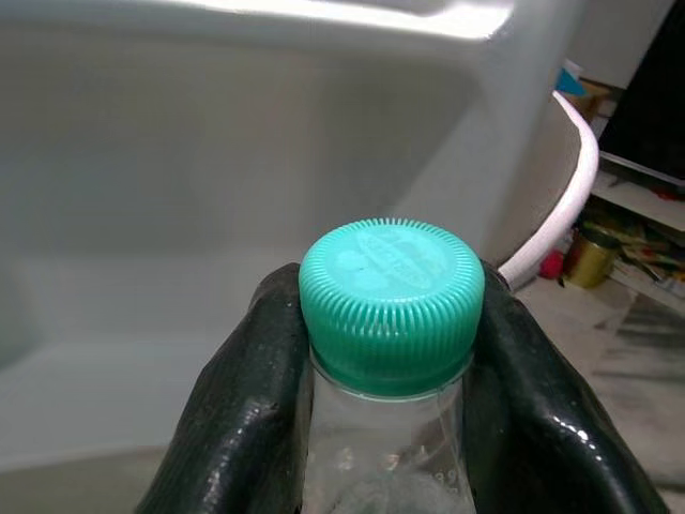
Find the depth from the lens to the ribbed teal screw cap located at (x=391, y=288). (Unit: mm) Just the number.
66
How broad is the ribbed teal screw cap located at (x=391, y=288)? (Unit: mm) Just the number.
28
